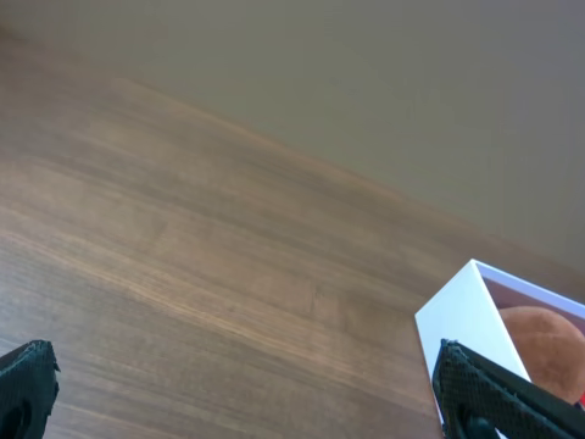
(1) Is the plush at pixel (551,343) left or right of the gripper, and by how much? Roughly is fine.
Solution: right 0.26 m
(2) how far is the plush at pixel (551,343) in front of gripper along the direction its pointing
Roughly is fine.
Solution: ~0.18 m
